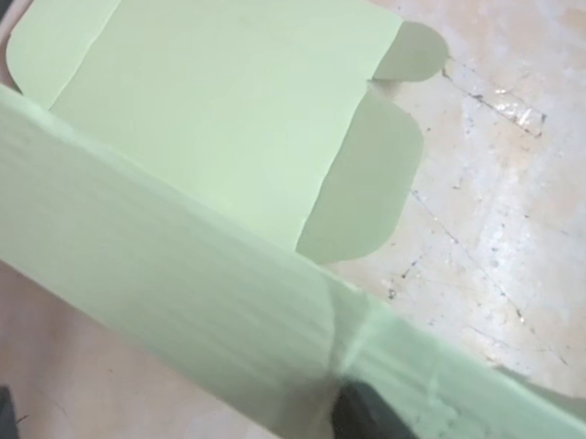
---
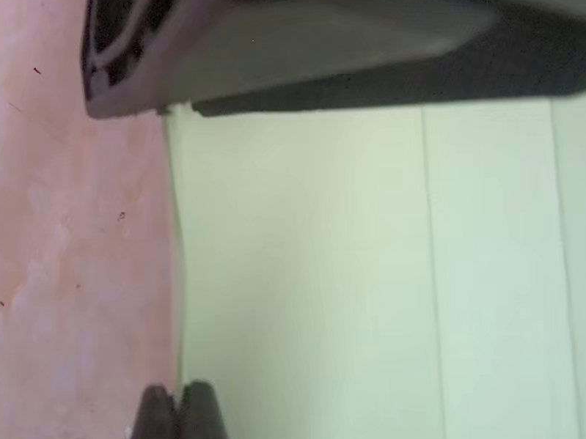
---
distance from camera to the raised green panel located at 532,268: 19.3 cm.
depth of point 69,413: 26.3 cm.
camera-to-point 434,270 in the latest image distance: 20.5 cm.
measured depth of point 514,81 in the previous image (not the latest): 28.0 cm.
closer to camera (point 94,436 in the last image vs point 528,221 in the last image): Point 528,221 in the last image.
